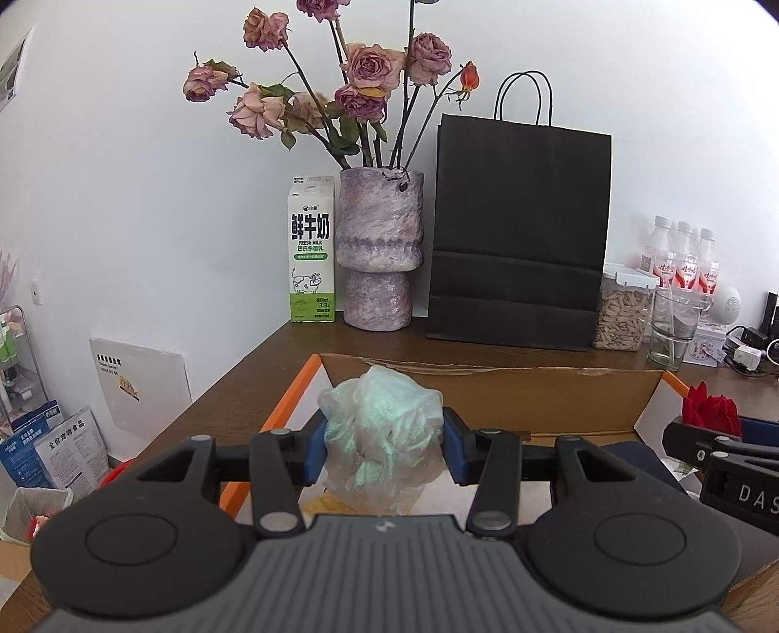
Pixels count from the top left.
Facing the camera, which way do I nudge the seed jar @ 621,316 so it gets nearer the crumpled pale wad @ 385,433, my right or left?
Right
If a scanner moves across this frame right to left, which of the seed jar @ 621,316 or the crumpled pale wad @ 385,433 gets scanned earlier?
The seed jar
